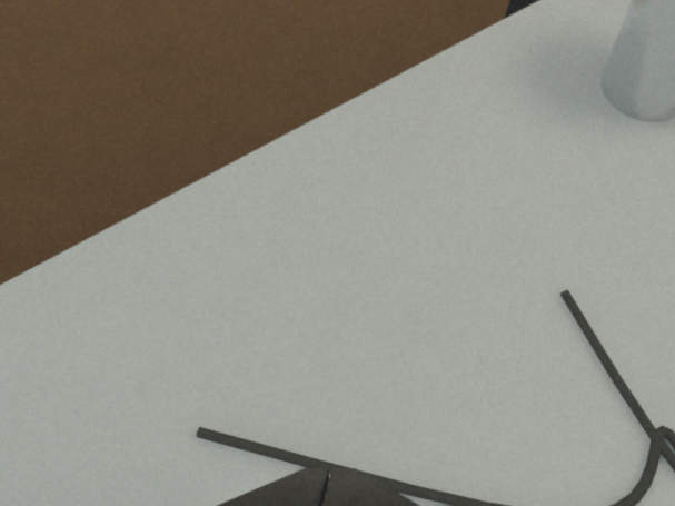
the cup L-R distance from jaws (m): 0.175 to the right
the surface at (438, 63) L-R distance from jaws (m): 0.059 to the right
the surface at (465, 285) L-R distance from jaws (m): 0.064 to the right
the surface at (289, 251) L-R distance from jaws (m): 0.034 to the left
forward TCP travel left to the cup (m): 0.165
